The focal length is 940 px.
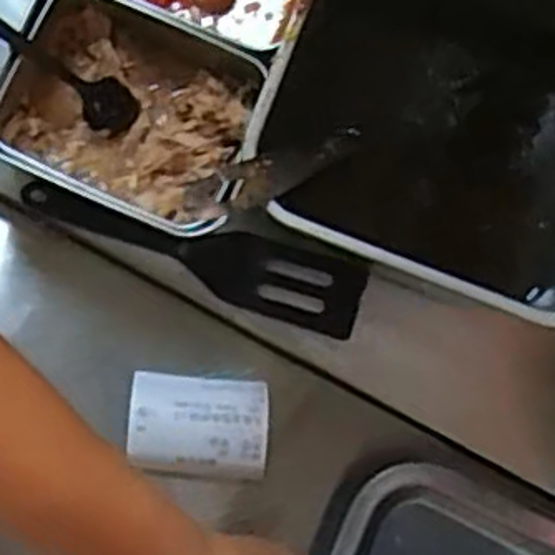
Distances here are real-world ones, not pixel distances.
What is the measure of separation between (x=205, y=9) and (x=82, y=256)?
16.8cm

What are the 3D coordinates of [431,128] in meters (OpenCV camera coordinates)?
(0.096, -0.094, 0.601)

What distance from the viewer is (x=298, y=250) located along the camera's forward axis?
0.540 m

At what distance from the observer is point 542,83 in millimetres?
577

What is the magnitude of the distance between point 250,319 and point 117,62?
168 mm

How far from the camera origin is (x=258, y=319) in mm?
552

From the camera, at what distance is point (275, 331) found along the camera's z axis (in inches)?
21.79

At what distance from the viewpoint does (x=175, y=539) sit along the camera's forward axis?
43.5 centimetres

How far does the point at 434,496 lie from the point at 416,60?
0.818 ft

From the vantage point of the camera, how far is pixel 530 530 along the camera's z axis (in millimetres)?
561

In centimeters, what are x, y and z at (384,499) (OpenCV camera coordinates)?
(5.7, 12.0, 55.1)

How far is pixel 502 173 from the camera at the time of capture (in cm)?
61.6

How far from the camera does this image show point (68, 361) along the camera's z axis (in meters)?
0.570

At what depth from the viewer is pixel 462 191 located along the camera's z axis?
0.628m

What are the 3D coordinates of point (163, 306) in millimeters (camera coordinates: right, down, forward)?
(-68, 17, 565)

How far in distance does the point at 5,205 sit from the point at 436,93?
27.1cm

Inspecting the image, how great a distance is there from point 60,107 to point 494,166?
277 millimetres

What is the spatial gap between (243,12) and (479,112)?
0.520ft
